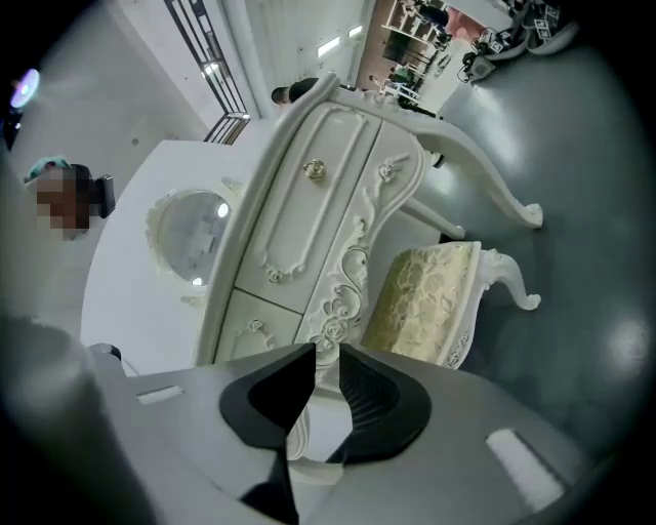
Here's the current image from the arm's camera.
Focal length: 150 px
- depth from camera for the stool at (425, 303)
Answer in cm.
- 22.9 centimetres
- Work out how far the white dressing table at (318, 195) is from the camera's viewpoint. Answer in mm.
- 211 millimetres
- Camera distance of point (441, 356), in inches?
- 7.1 inches
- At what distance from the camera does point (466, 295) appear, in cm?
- 18.2 centimetres
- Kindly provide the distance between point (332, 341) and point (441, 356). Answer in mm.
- 165 millimetres
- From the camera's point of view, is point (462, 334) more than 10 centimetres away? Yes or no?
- Yes
